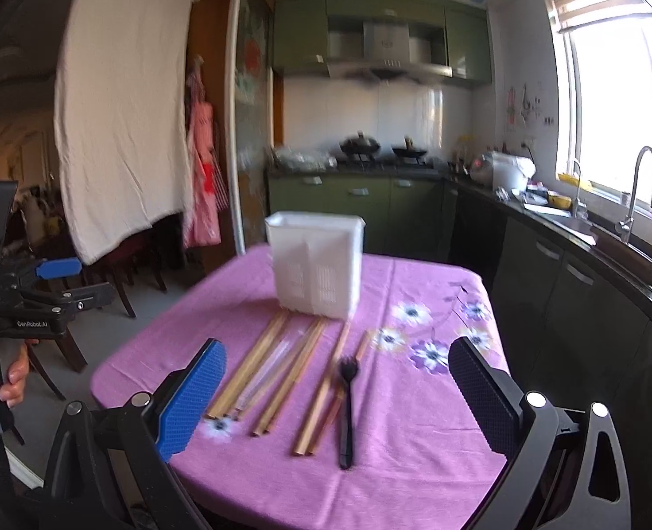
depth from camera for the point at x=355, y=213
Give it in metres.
The depth is 1.98 metres.

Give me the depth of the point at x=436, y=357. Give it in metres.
About 0.36 metres.

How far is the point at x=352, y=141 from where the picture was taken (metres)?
Roughly 1.92 metres.

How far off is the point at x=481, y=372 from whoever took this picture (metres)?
About 0.08 metres.

